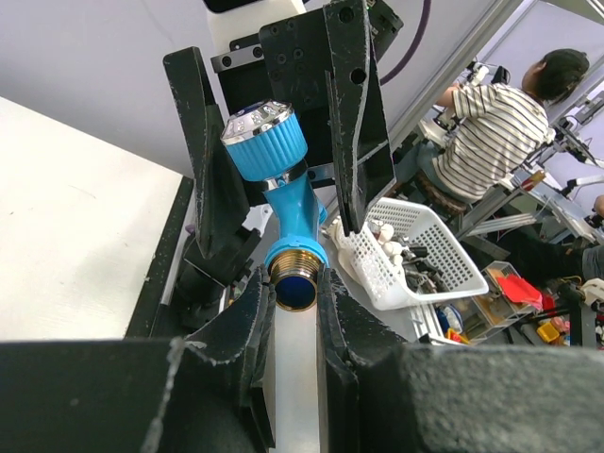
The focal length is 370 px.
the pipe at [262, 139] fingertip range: 2.4 inches.
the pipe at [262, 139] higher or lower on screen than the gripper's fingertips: Higher.
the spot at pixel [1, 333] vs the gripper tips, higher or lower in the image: Lower.
